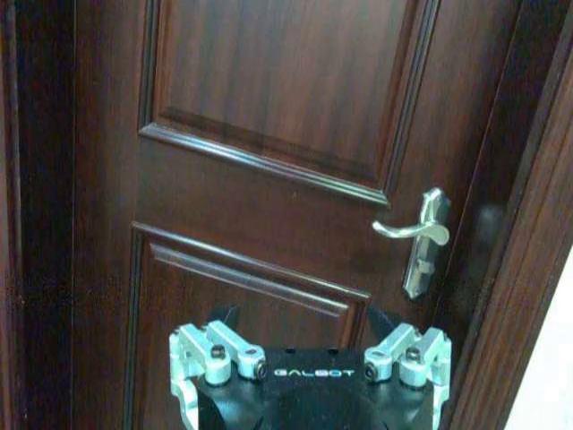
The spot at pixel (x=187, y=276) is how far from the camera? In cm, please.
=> 53.5 centimetres
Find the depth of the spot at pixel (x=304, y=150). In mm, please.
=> 481 millimetres
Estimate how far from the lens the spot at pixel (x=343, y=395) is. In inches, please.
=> 4.6 inches
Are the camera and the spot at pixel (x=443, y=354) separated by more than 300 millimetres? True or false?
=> False
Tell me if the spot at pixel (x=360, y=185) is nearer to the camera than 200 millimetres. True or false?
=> False
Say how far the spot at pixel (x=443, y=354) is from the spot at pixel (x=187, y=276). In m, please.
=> 0.475 metres
